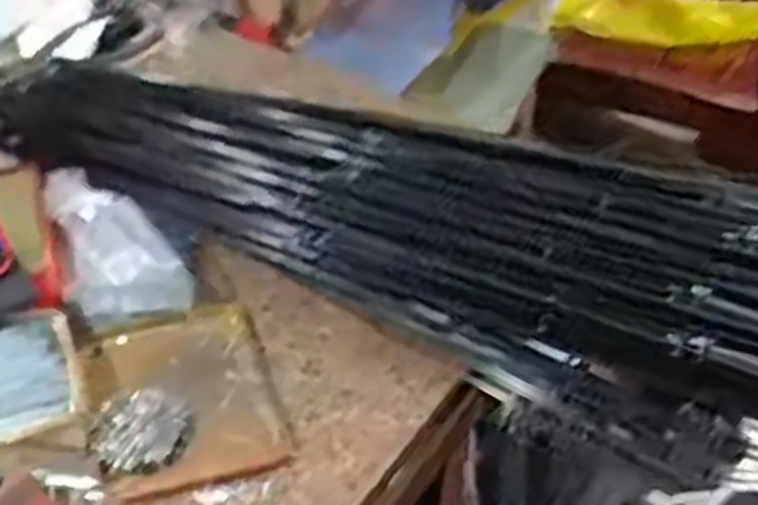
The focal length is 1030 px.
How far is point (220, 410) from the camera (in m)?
0.571
